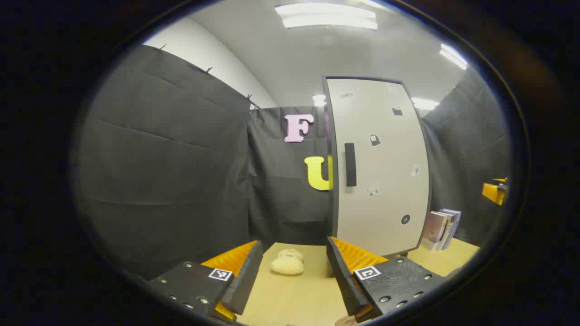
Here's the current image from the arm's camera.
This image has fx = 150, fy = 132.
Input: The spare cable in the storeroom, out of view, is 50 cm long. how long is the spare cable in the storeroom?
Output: The spare cable is 50 cm long.
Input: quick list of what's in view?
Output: Gripper jaws, a soft cream-coloured item, a pale cabinet or door with a dark handle, pink and yellow letters, some books, black curtains and ceiling lights.
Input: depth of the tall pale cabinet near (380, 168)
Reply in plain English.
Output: Judging by eye, the tall pale cabinet near (380, 168) is 42 cm from the camera.
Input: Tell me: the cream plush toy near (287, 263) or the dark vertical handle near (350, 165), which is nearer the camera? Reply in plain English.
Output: Between the cream plush toy near (287, 263) and the dark vertical handle near (350, 165), the one that comes first in depth is the dark vertical handle.
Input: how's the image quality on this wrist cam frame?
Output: It's bright enough to make things out, but there's strong fisheye distortion and dark vignetting around the edges.
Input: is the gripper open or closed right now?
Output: The gripper is open, with a clear gap between its two jaws.
